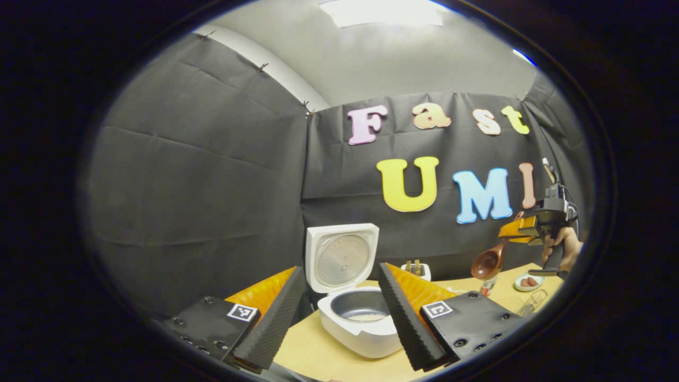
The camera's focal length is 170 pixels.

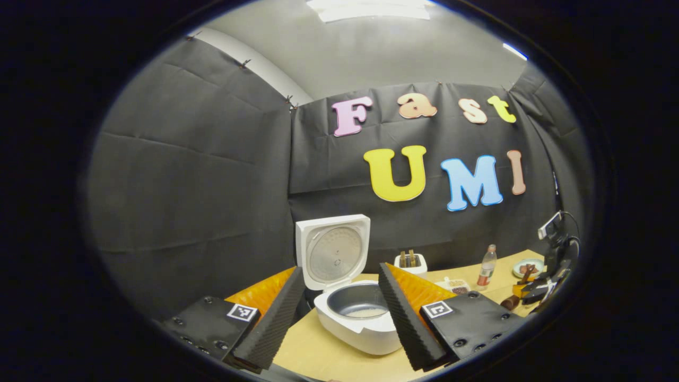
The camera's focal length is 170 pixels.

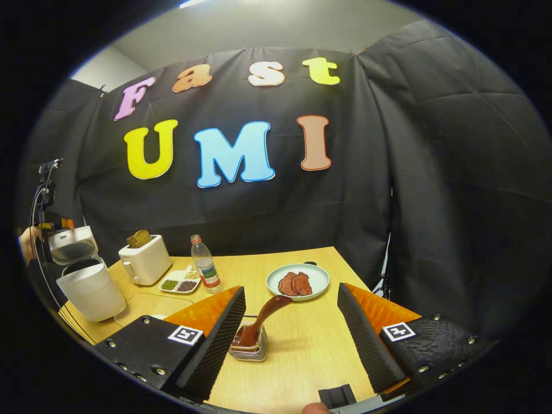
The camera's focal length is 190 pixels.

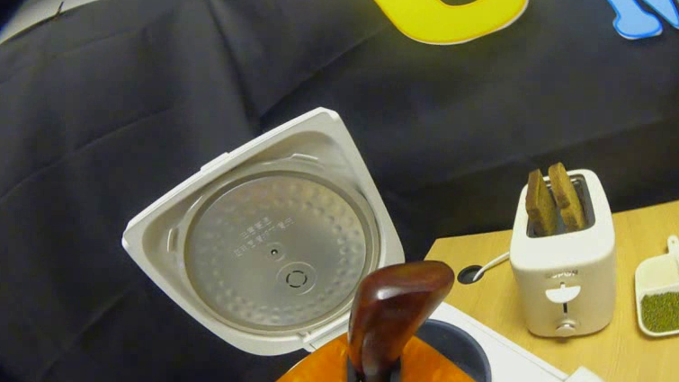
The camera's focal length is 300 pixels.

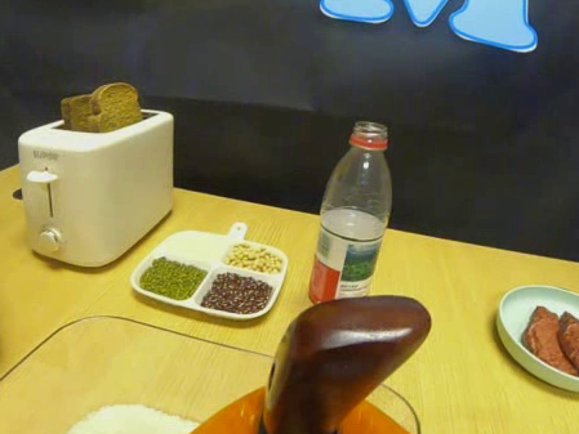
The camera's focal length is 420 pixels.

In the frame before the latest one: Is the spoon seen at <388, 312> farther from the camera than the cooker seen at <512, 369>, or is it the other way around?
The cooker, by depth.
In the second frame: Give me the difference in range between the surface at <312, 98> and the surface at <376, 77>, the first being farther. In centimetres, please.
The surface at <312, 98> is farther by 77.8 centimetres.
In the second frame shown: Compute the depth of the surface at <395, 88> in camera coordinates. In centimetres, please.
Roughly 100.0 centimetres from the viewpoint.
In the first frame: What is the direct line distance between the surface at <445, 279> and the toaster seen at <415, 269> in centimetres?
That's roughly 30.2 centimetres.
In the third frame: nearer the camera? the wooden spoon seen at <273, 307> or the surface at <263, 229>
It looks like the wooden spoon seen at <273, 307> is nearer.
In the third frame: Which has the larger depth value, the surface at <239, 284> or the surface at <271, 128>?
The surface at <271, 128> is the farther one.
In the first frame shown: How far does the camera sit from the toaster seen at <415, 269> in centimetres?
Somewhere near 64.2 centimetres.
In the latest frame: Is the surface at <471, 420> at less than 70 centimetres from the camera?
yes
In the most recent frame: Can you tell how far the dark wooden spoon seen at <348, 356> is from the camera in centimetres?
I'd say 7.5 centimetres.
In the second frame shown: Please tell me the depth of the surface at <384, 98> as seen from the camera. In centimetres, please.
That's 101.5 centimetres.
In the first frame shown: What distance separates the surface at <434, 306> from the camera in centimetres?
Around 6.2 centimetres.
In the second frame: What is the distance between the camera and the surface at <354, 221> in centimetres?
Somewhere near 52.4 centimetres.
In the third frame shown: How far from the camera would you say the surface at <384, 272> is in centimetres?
The camera is 84.9 centimetres from the surface at <384, 272>.
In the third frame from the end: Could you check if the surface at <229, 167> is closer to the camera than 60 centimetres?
no
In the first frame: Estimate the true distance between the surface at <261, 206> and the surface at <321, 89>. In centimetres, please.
It's about 273.0 centimetres.
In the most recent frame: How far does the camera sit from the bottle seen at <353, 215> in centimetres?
The camera is 35.1 centimetres from the bottle seen at <353, 215>.
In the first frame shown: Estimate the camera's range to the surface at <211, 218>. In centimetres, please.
Somewhere near 55.0 centimetres.
